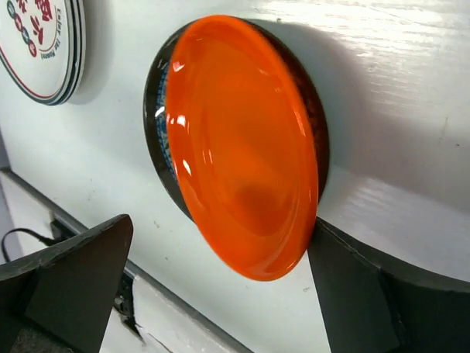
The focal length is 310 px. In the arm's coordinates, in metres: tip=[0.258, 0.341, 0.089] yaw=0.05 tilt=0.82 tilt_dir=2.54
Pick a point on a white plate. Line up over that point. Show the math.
White plate: at (32, 31)
Where the gripper would land: (264, 195)
Offset right in the picture ≈ -0.278 m
Offset up in the picture ≈ 0.096 m
Picture right, in the arm's axes = (cos(yaw), sin(yaw)) = (cos(0.05), sin(0.05)) = (0.999, 0.050)
Picture up, in the arm's axes = (-sin(yaw), cos(yaw)) = (-0.050, 0.999)
Move = offset right · picture right + offset up · picture up = -0.278 · (0.999, 0.050) + 0.096 · (-0.050, 0.999) = (-0.283, 0.082) m
Goal = tip + move = (0.258, 0.341) + (-0.283, 0.082) = (-0.025, 0.423) m
Distance to move = √((-0.283)² + 0.082²) = 0.295 m
Already lined up (within 0.02 m)? 0.295 ≥ 0.02, so no
